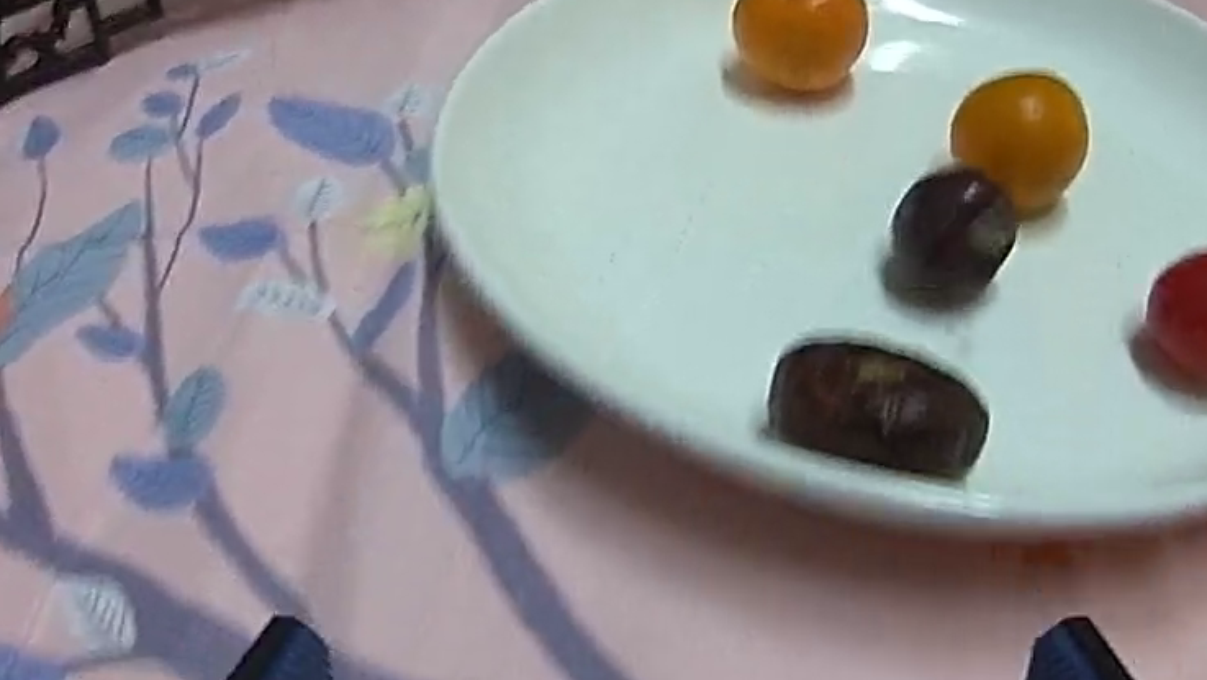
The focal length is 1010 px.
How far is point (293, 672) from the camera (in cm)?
10.5
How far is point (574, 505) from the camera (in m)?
0.199
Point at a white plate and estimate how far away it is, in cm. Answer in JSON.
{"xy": [660, 226], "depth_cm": 25.5}
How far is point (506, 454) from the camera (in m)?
0.207
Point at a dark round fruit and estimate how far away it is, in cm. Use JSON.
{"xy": [952, 226], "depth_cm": 22.6}
